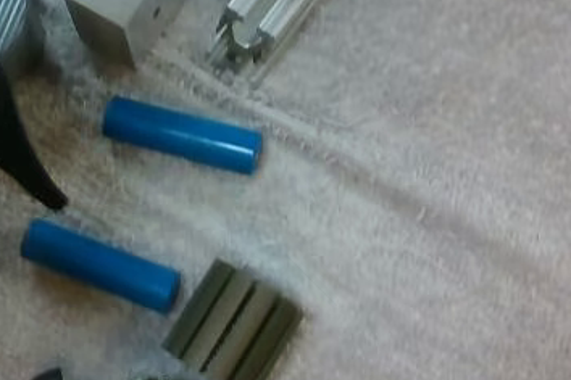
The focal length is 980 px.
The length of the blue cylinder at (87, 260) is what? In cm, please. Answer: Approximately 6.6 cm.
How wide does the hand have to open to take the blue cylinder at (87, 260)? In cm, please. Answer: roughly 1.6 cm
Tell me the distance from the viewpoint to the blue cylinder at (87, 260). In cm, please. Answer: Looks like 39.0 cm.
